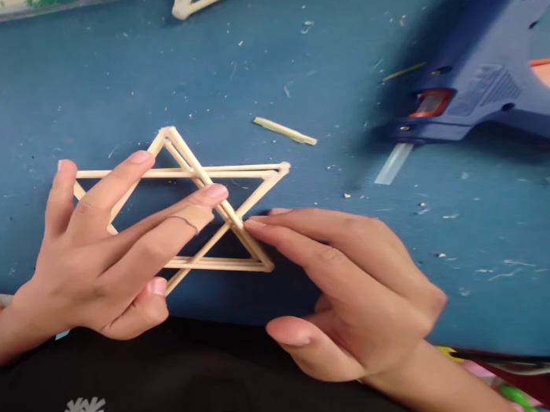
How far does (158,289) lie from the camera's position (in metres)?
0.145

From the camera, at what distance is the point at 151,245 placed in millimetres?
106

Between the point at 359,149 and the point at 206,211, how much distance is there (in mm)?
124

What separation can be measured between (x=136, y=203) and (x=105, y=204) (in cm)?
6.7

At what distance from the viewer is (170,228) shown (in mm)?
115

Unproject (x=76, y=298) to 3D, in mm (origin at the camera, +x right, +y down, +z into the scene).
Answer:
(-104, 73, 114)

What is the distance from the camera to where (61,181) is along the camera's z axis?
0.119 meters

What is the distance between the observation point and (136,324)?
0.414ft

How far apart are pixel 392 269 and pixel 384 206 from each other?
7.8 centimetres

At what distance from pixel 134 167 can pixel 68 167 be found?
0.047m

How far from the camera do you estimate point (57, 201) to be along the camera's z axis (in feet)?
0.386

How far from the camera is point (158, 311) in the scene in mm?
132

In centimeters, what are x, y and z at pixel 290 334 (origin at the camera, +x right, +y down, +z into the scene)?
(0.8, 7.6, 12.8)

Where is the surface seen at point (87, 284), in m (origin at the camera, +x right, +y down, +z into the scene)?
(-0.091, 0.057, 0.109)

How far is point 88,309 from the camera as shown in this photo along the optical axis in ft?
0.390

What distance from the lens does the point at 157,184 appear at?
18.0cm
